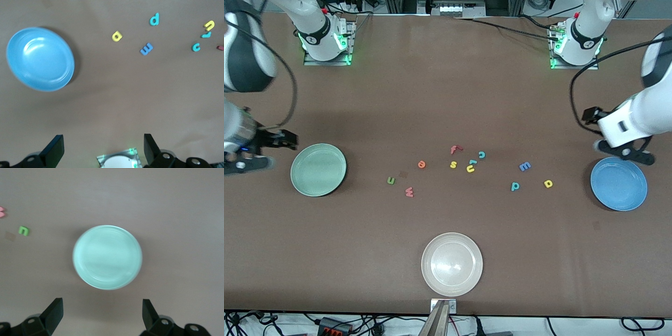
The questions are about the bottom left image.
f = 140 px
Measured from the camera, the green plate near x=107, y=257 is 42 cm away.
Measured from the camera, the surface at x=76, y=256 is 40 cm away.
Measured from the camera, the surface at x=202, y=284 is 45 cm away.
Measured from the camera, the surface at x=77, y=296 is 46 cm away.
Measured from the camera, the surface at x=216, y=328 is 49 cm away.
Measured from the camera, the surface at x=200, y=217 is 40 cm away.
